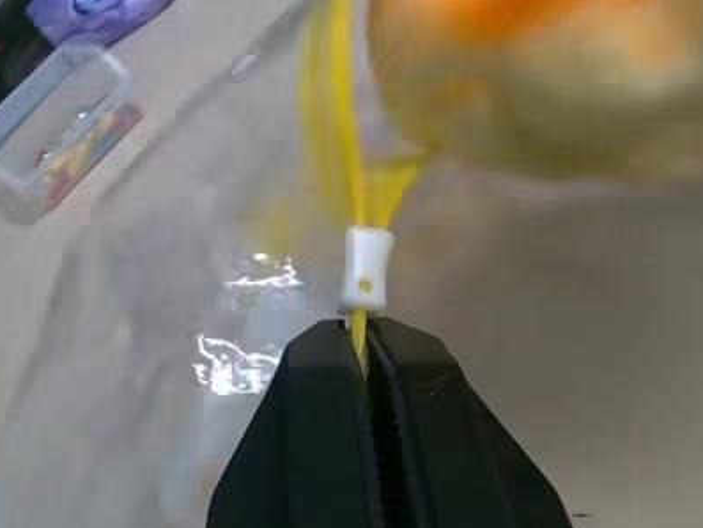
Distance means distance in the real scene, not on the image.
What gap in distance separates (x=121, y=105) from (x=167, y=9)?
6.53 inches

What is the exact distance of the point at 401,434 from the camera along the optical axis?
0.232 feet

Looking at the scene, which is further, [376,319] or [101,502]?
[101,502]

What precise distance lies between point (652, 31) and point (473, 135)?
28 mm

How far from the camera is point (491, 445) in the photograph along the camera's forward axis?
0.071m

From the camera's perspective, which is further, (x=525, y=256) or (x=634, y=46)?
(x=525, y=256)

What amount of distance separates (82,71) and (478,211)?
1.151ft

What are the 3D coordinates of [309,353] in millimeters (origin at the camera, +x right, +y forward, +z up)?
(-5, 85, -11)

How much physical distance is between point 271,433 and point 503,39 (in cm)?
5.5

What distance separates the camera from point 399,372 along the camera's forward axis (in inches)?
3.09

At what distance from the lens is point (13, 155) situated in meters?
0.462

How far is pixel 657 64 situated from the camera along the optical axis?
81 millimetres

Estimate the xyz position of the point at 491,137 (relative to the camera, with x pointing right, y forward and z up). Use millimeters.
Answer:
(19, 100, 18)

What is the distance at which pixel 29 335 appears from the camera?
30.7 centimetres

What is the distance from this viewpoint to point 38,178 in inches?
16.04

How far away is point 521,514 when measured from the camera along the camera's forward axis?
65 mm

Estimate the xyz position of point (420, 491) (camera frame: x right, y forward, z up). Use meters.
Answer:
(0.006, 0.065, -0.021)

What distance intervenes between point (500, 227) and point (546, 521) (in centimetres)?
14.0

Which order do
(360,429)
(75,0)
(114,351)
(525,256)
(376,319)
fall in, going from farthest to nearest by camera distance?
(75,0), (114,351), (525,256), (376,319), (360,429)

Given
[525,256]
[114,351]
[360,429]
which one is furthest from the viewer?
[114,351]

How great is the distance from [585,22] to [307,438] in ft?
0.182

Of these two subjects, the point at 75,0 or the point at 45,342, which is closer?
the point at 45,342

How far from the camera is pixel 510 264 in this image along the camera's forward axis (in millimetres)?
188
